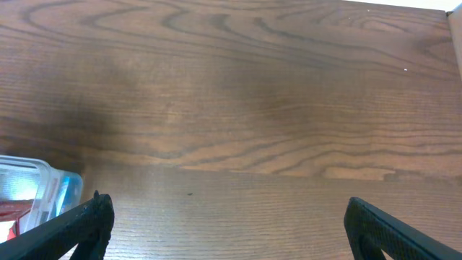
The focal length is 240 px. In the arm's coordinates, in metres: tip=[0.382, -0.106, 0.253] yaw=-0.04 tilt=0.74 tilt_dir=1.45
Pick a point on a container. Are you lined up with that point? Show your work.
Container: at (31, 180)
Going straight down, the gripper lands at: (217, 206)
Offset right in the picture ~ -0.236 m
Offset up in the picture ~ 0.030 m
Picture right, in the arm's axes = (cos(yaw), sin(yaw)) = (cos(-0.04), sin(-0.04)) = (0.999, -0.040)
Picture up, in the arm's axes = (-sin(yaw), cos(yaw)) = (0.040, 0.999)
Move = offset right * picture right + offset up * picture up = -0.236 * (0.999, -0.040) + 0.030 * (0.040, 0.999) = (-0.235, 0.039) m
New position = tip + move = (0.382, -0.106) + (-0.235, 0.039) = (0.147, -0.067) m
Distance to move = sqrt((-0.235)**2 + 0.039**2) = 0.238 m
Lined up (within 0.02 m)? 0.238 >= 0.02, so no
